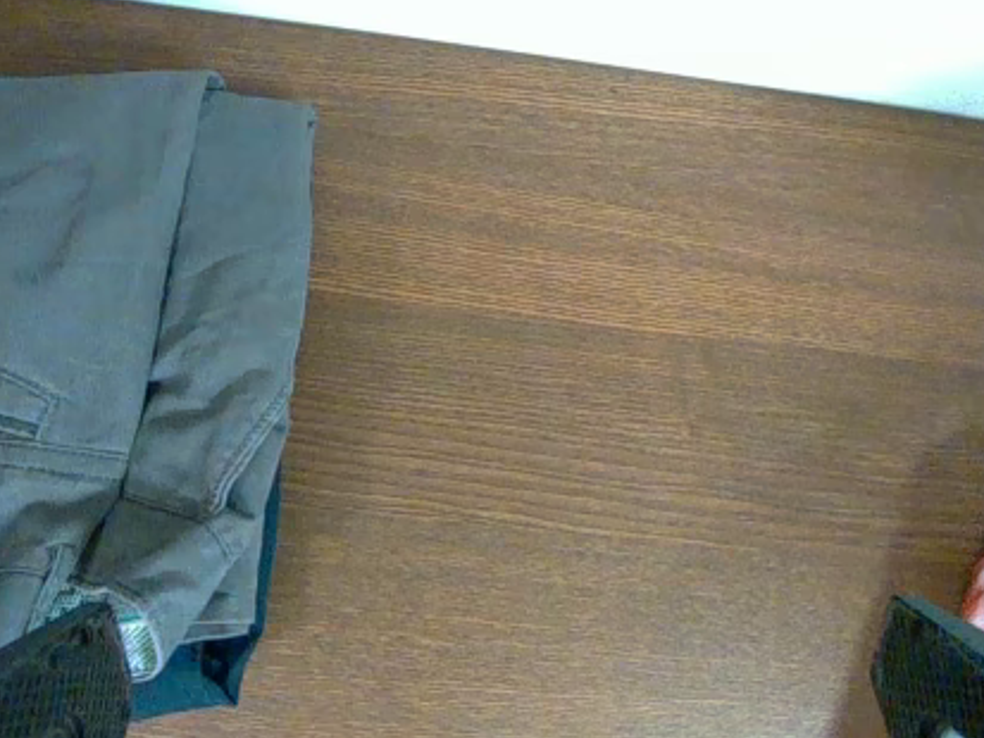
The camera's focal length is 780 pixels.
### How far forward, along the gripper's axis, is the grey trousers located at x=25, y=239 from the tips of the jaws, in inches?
approx. 8.7 inches

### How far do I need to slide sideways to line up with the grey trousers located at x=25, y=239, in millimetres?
left by 189 millimetres

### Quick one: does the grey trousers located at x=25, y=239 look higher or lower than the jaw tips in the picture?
higher

